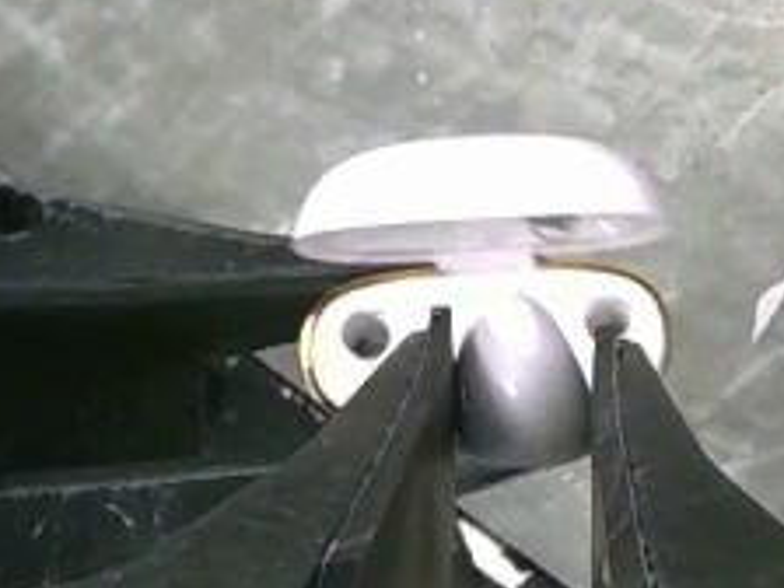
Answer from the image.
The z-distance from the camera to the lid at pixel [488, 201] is 19.2 centimeters.
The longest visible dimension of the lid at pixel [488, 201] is 5.0 centimeters.
